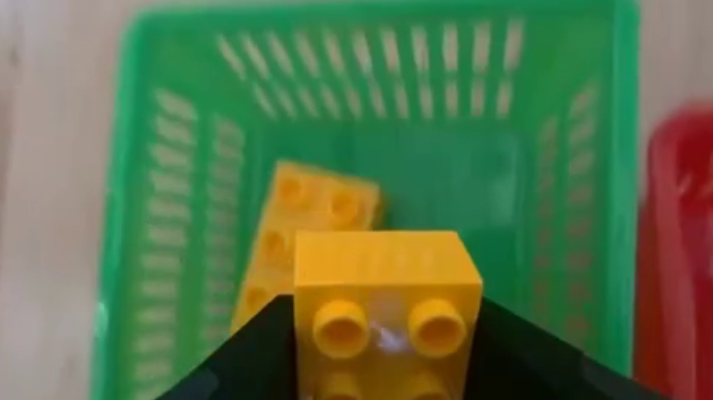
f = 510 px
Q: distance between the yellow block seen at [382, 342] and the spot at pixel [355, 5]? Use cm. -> roughly 7.1 cm
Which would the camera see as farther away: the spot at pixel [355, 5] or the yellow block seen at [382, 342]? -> the spot at pixel [355, 5]
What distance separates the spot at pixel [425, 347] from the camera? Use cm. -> roughly 8.5 cm
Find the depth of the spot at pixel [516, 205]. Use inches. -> roughly 6.0 in
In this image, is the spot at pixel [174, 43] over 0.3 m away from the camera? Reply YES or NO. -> NO
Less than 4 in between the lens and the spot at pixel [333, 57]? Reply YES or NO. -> NO
